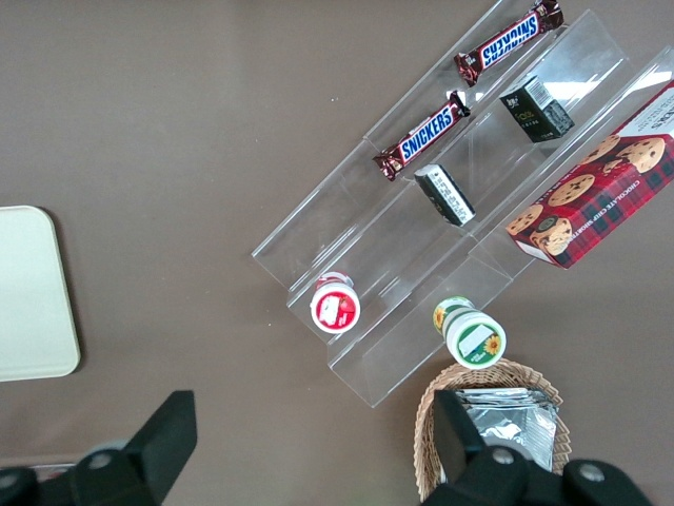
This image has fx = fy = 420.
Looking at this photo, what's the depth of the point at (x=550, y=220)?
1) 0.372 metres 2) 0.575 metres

1) 0.372 metres

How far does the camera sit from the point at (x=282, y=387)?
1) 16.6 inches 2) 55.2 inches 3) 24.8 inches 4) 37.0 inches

3) 24.8 inches

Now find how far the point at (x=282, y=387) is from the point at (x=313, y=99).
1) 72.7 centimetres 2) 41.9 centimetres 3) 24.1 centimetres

2) 41.9 centimetres

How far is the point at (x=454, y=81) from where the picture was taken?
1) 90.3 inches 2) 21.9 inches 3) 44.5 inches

2) 21.9 inches

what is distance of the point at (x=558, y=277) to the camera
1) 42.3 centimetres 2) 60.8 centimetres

2) 60.8 centimetres

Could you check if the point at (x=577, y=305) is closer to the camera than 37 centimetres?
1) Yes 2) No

2) No

